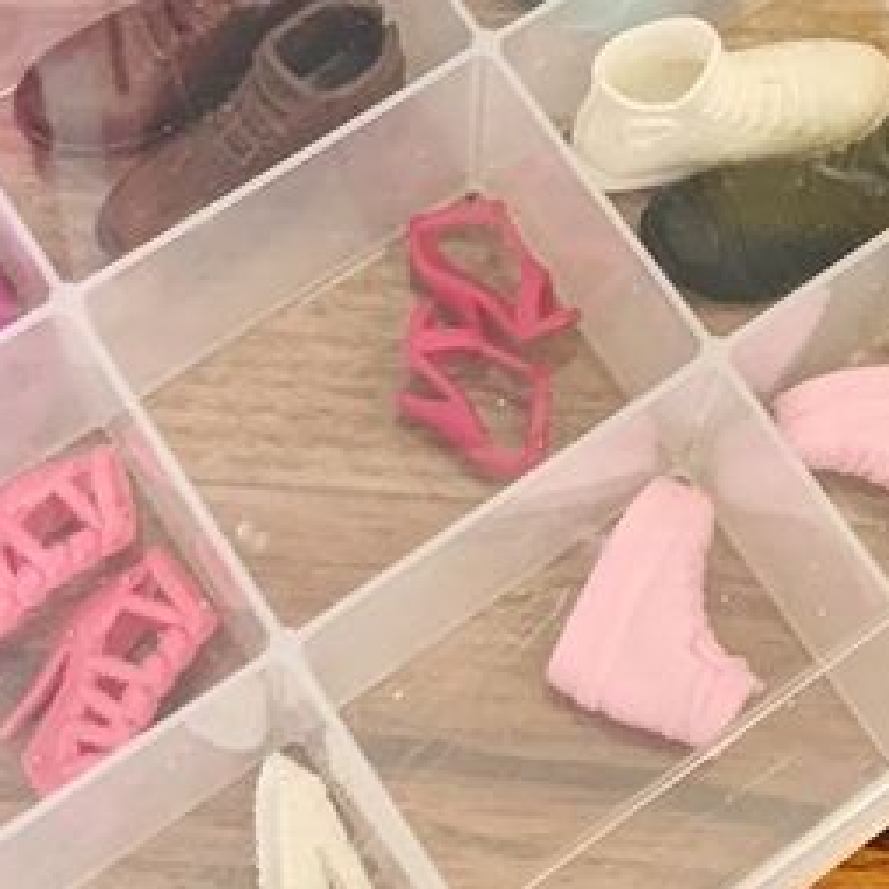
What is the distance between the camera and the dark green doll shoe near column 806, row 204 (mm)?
approx. 383mm

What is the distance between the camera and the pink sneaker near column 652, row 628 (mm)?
approx. 366mm

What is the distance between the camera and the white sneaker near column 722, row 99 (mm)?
approx. 381mm

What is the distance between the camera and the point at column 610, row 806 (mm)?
approx. 361mm

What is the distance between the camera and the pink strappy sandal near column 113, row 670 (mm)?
approx. 361mm

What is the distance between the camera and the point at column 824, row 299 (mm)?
approx. 375mm

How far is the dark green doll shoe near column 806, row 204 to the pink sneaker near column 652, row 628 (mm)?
approx. 43mm

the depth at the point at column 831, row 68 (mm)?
approx. 390mm

